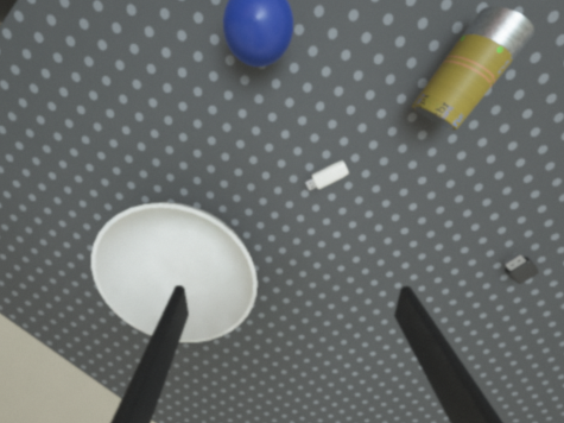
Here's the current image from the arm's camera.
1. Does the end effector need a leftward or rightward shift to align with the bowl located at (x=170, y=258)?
The answer is left.
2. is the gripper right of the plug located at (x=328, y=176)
no
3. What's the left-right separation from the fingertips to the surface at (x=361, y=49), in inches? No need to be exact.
Looks like 2 in to the right.
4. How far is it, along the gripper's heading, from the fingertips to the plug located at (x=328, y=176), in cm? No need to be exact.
About 11 cm along the axis.
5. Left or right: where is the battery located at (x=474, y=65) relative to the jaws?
For the battery located at (x=474, y=65), it's right.
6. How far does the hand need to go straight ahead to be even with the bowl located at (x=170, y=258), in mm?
About 117 mm.
